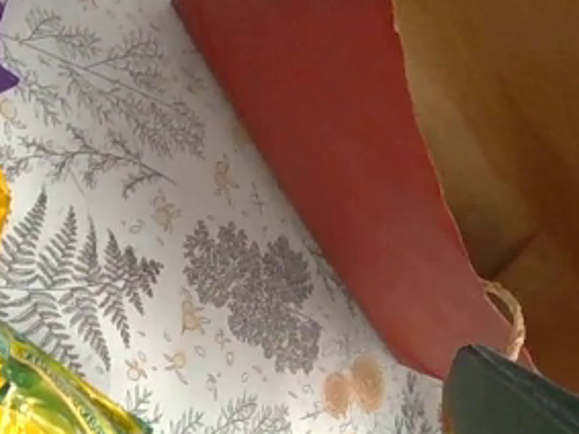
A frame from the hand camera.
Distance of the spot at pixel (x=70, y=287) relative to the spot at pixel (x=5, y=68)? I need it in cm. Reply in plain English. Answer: roughly 10.7 cm
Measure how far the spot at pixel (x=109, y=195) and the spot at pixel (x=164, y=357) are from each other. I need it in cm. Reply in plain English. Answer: Just about 9.0 cm.
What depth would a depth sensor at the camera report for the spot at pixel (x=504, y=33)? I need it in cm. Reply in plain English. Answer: Depth: 47.5 cm.
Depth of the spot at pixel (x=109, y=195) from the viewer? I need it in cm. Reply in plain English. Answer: Roughly 41.3 cm.
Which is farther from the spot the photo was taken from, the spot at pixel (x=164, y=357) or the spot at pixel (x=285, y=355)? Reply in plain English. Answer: Looks like the spot at pixel (x=285, y=355).
